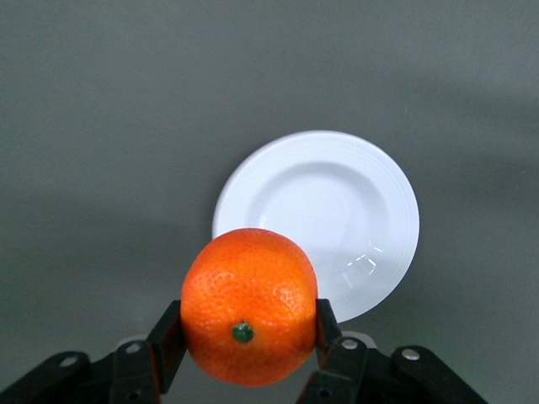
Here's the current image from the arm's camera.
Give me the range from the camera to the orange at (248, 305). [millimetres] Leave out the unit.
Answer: 136
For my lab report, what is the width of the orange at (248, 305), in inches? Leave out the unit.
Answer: 2.4
